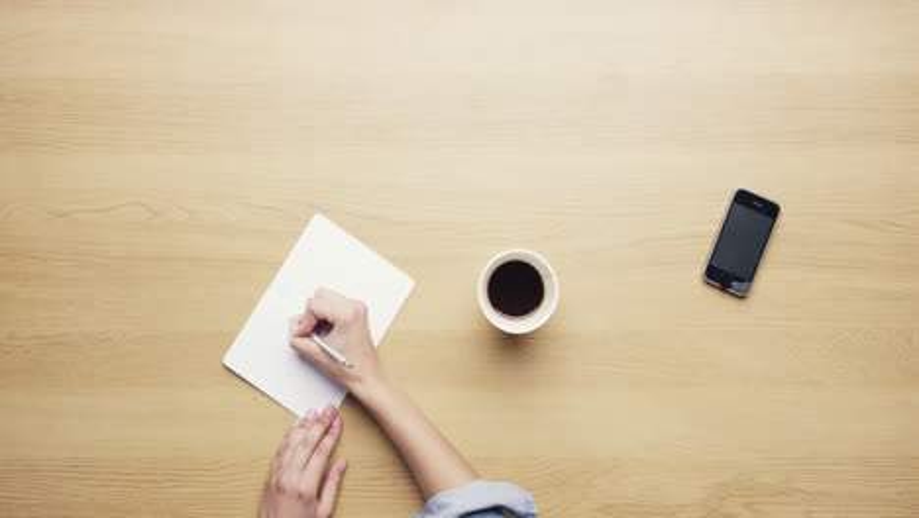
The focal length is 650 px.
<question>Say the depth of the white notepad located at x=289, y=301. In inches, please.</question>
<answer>28.0 in or so.</answer>
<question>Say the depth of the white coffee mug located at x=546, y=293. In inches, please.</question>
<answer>26.2 in or so.</answer>
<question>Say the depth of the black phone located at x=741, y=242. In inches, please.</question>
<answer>28.4 in or so.</answer>
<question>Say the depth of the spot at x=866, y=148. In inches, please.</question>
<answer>28.7 in or so.</answer>
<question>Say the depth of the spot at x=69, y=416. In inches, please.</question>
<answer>27.6 in or so.</answer>
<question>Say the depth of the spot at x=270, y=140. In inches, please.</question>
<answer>28.3 in or so.</answer>
